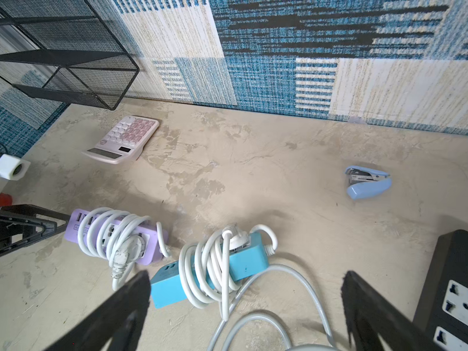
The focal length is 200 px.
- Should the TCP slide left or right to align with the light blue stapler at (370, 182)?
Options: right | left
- right
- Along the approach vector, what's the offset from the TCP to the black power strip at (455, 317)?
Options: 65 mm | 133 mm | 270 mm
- 65 mm
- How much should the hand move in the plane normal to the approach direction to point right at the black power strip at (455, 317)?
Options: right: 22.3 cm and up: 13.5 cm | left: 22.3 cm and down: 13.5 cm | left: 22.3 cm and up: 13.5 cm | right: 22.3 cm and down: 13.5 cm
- right: 22.3 cm and down: 13.5 cm
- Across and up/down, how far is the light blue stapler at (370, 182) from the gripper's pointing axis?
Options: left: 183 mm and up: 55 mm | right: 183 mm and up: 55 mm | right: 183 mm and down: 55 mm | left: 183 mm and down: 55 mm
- right: 183 mm and down: 55 mm
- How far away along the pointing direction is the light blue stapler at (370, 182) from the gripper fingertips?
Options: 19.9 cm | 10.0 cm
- 19.9 cm
